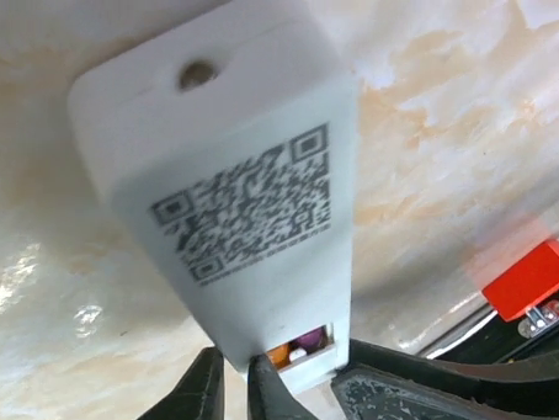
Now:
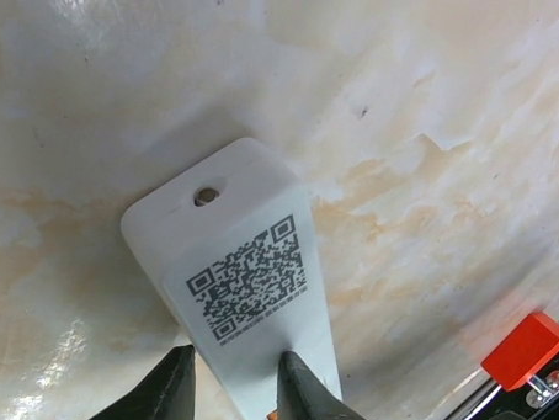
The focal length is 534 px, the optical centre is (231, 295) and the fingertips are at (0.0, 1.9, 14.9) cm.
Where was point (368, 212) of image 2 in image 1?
[419, 108]
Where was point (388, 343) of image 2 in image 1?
[399, 267]
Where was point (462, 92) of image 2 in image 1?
out of view
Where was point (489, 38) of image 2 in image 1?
out of view
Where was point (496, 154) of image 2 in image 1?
out of view
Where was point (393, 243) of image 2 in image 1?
[435, 151]
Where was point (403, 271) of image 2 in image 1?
[436, 187]
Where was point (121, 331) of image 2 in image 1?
[84, 249]
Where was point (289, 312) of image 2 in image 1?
[300, 255]
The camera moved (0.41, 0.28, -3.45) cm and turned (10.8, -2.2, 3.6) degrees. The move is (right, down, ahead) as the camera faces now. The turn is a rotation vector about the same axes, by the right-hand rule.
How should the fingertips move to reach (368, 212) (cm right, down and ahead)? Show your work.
Same point in image 1: (419, 108)
Lens distortion: small
With the camera's turn undone = (419, 108) rotated by (-10.8, 2.2, -3.6) degrees = (424, 202)
Shift in x = 424 - 368 = 56 px
Pixels from centre = 424 - 231 = 193 px
Depth = (focal length * move right - pixels from centre * move ahead) / shift = (534 * 0.41 - 193 * (-3.45)) / 56 = (218.94 - (-665.85)) / 56 = 884.79 / 56 = 15.8 cm
Right of the camera = (x - centre x) * depth / focal length = (368 - 231) * 15.8 / 534 = 4.1 cm
Down from the camera = (y - centre y) * depth / focal length = (212 - 295) * 15.8 / 534 = -2.5 cm
Offset = (right, down, depth) - fingertips = (4.1, -2.5, 15.8) - (0.0, 1.9, 14.9) = (4.1, -4.4, 0.9) cm
Between the fingers? no
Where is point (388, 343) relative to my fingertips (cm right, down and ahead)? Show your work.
Same point in image 1: (399, 267)
Lens distortion: small
With the camera's turn undone = (399, 267) rotated by (-10.8, 2.2, -3.6) degrees = (424, 357)
Shift in x = 424 - 388 = 36 px
Pixels from centre = 424 - 231 = 193 px
Depth = (focal length * move right - pixels from centre * move ahead) / shift = (534 * 0.41 - 193 * (-3.45)) / 36 = (218.94 - (-665.85)) / 36 = 884.79 / 36 = 24.6 cm
Right of the camera = (x - centre x) * depth / focal length = (388 - 231) * 24.6 / 534 = 7.2 cm
Down from the camera = (y - centre y) * depth / focal length = (343 - 295) * 24.6 / 534 = 2.2 cm
Offset = (right, down, depth) - fingertips = (7.2, 2.2, 24.6) - (0.0, 1.9, 14.9) = (7.2, 0.3, 9.7) cm
Between the fingers? no
